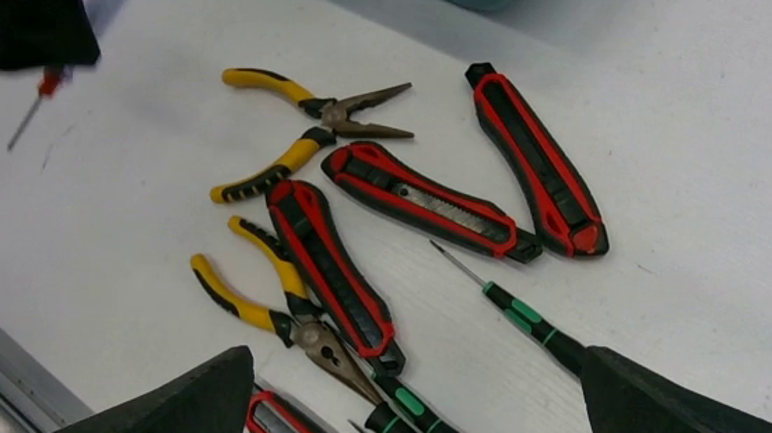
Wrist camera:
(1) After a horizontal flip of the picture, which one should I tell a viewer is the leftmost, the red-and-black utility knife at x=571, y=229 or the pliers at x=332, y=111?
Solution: the red-and-black utility knife
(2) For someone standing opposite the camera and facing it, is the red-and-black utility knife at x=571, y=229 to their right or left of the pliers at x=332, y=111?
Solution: left
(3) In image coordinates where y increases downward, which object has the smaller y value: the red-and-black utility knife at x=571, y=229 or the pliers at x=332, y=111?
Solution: the pliers
